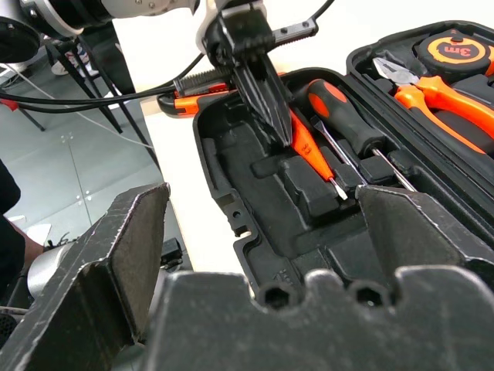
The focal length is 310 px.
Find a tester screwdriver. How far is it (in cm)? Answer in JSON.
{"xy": [329, 103], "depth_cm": 24.7}
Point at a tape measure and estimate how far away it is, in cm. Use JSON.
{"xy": [450, 54], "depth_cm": 26.3}
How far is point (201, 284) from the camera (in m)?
0.05
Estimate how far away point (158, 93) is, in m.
0.31
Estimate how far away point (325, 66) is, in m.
0.32
